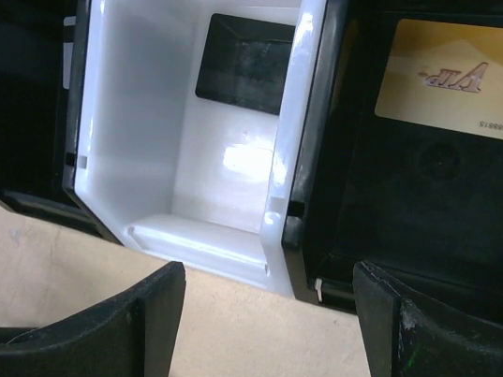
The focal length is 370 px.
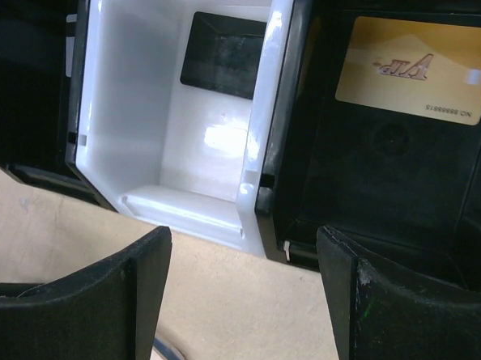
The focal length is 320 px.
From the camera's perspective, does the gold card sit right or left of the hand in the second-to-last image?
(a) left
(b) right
(b) right

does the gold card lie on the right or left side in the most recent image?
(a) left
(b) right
(b) right

